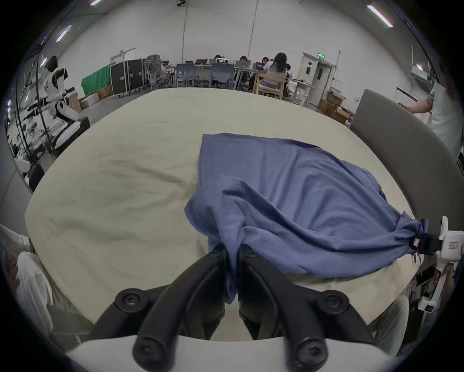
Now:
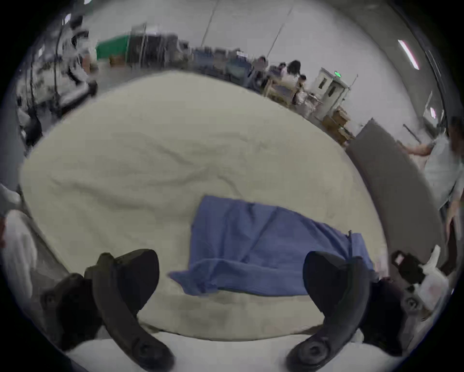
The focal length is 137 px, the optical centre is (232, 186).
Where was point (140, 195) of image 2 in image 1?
[125, 228]
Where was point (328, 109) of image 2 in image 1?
[321, 93]
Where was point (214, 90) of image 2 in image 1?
[197, 103]
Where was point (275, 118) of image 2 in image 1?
[267, 113]
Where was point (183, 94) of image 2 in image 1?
[164, 115]
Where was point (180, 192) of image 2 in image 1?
[164, 218]
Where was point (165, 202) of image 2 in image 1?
[149, 231]
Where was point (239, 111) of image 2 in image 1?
[225, 115]
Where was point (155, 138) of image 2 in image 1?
[138, 165]
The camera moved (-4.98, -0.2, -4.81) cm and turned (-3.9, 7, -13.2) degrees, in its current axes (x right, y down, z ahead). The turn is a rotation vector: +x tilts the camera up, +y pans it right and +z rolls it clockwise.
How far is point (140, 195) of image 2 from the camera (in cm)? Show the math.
In image 1: (125, 228)
Lens distortion: too large to triangulate
Depth by eye ~ 20.7 cm
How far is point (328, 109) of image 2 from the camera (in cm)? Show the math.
In image 1: (321, 93)
Lens distortion: too large to triangulate
Depth by eye ~ 465.2 cm
